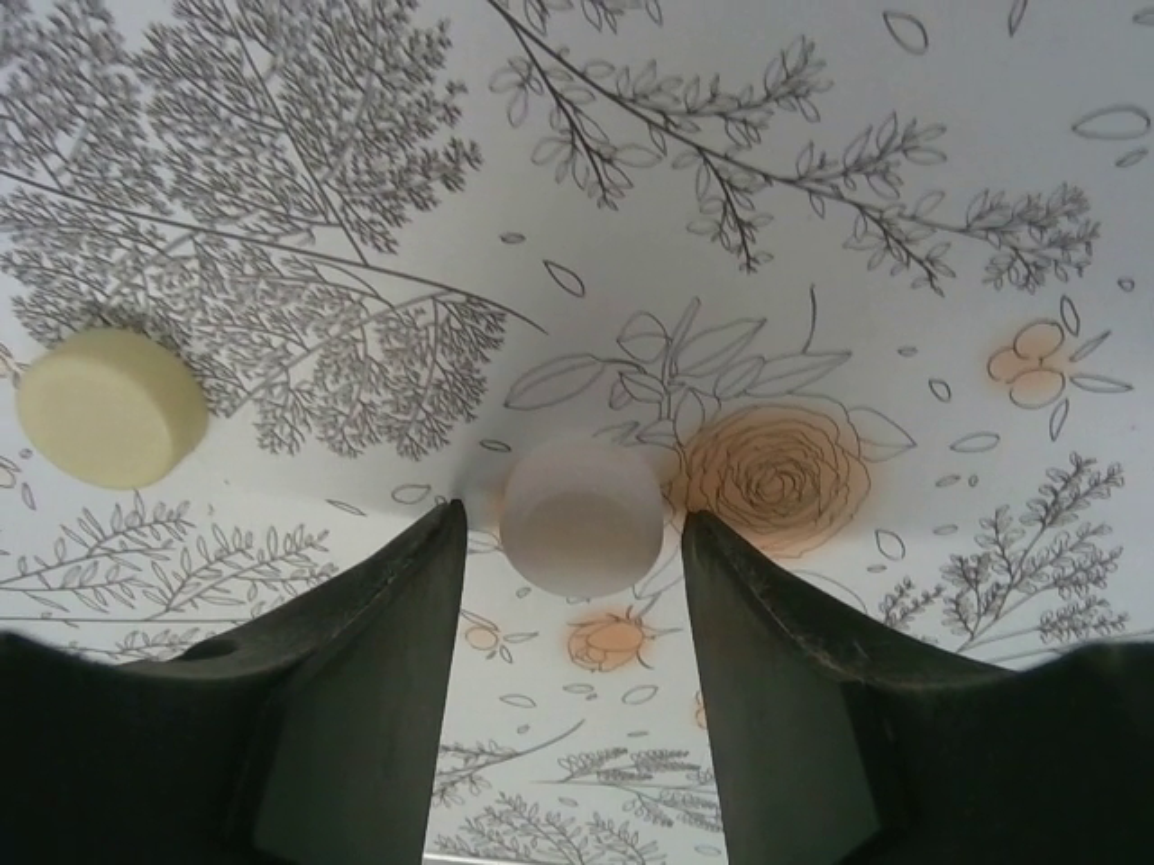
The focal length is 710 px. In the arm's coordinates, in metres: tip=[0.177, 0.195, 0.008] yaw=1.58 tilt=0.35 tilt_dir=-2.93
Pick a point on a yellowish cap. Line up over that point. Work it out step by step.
Yellowish cap: at (112, 408)
Going straight down, the gripper lands at: (572, 520)
Gap right in the image ≈ -0.085 m
Gap up in the image ≈ 0.029 m
Image right, in the arm's axes = (cos(yaw), sin(yaw)) = (cos(1.58), sin(1.58)) = (-0.009, 1.000)
Image up, in the arm's axes = (-sin(yaw), cos(yaw)) = (-1.000, -0.009)
Move = gap right × image right + gap up × image up = -0.085 × (-0.009, 1.000) + 0.029 × (-1.000, -0.009) = (-0.028, -0.085) m
Target = tip + move = (0.177, 0.195) + (-0.028, -0.085) = (0.149, 0.110) m
Length of the move = √((-0.028)² + (-0.085)²) = 0.089 m
Lined up to begin with (within 0.02 m)? 0.089 ≥ 0.02, so no
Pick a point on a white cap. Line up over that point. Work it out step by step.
White cap: at (581, 514)
Going straight down, the gripper lands at: (572, 520)
Gap right in the image ≈ 0.003 m
Gap up in the image ≈ 0.010 m
Image right, in the arm's axes = (cos(yaw), sin(yaw)) = (cos(1.58), sin(1.58)) = (-0.009, 1.000)
Image up, in the arm's axes = (-sin(yaw), cos(yaw)) = (-1.000, -0.009)
Move = gap right × image right + gap up × image up = 0.003 × (-0.009, 1.000) + 0.010 × (-1.000, -0.009) = (-0.010, 0.003) m
Target = tip + move = (0.177, 0.195) + (-0.010, 0.003) = (0.167, 0.198) m
Length of the move = √((-0.010)² + 0.003²) = 0.010 m
Lined up to begin with (within 0.02 m)? 0.010 < 0.02, so yes
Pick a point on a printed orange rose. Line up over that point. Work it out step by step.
Printed orange rose: at (779, 478)
Going straight down, the gripper lands at: (572, 520)
Gap right in the image ≈ 0.042 m
Gap up in the image ≈ 0.012 m
Image right, in the arm's axes = (cos(yaw), sin(yaw)) = (cos(1.58), sin(1.58)) = (-0.009, 1.000)
Image up, in the arm's axes = (-sin(yaw), cos(yaw)) = (-1.000, -0.009)
Move = gap right × image right + gap up × image up = 0.042 × (-0.009, 1.000) + 0.012 × (-1.000, -0.009) = (-0.012, 0.042) m
Target = tip + move = (0.177, 0.195) + (-0.012, 0.042) = (0.165, 0.237) m
Length of the move = √((-0.012)² + 0.042²) = 0.044 m
Lined up to begin with (within 0.02 m)? 0.044 ≥ 0.02, so no
